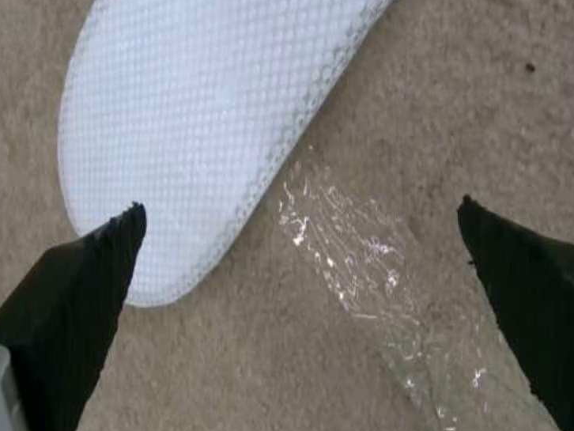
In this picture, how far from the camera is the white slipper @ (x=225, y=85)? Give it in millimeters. 173 mm
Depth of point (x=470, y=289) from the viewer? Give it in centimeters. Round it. 15 cm
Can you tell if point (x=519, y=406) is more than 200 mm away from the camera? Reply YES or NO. NO
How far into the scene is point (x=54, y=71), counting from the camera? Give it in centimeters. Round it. 22 cm
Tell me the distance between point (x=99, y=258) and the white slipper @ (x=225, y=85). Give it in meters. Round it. 0.10 m
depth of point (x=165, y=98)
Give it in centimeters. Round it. 19 cm
